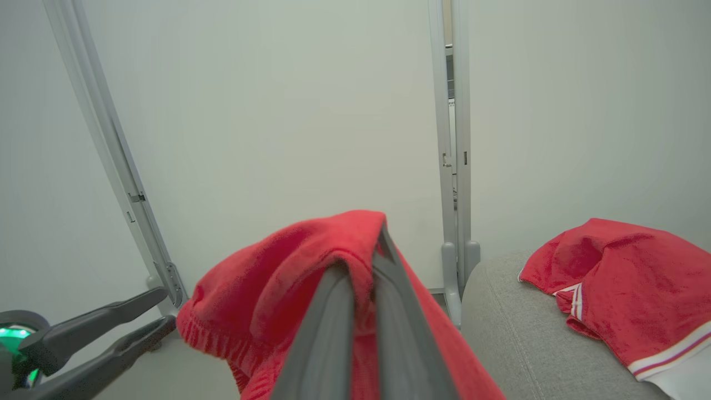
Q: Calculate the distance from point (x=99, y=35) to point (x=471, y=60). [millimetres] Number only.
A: 1041
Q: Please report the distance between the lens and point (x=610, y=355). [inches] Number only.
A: 10.6
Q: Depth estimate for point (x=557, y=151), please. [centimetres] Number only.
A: 67.8
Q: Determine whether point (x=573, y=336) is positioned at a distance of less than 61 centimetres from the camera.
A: yes
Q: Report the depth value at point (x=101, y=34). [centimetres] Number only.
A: 75.0
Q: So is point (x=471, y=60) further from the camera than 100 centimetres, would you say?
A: no
